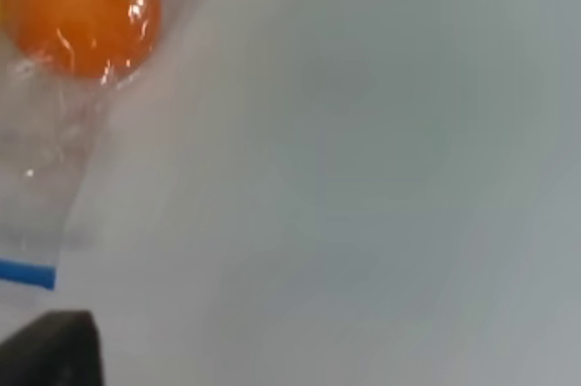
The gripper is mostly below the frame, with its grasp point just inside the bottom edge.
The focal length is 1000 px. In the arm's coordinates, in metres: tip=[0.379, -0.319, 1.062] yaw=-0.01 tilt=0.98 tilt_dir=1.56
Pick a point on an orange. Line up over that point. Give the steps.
Orange: pixel (89, 2)
Spot straight below the gripper: below the image
Gap right in the image ≈ -0.172 m
Gap up in the image ≈ 0.287 m
Image right, in the arm's axes = (cos(yaw), sin(yaw)) = (cos(-0.01), sin(-0.01)) = (1.000, -0.010)
Image up, in the arm's axes = (-sin(yaw), cos(yaw)) = (0.010, 1.000)
Move = gap right × image right + gap up × image up = -0.172 × (1.000, -0.010) + 0.287 × (0.010, 1.000) = (-0.169, 0.289) m
New position = tip + move = (0.379, -0.319) + (-0.169, 0.289) = (0.210, -0.030) m
Distance to move = √((-0.169)² + 0.289²) = 0.335 m
Lined up to begin with (within 0.02 m)? 0.335 ≥ 0.02, so no
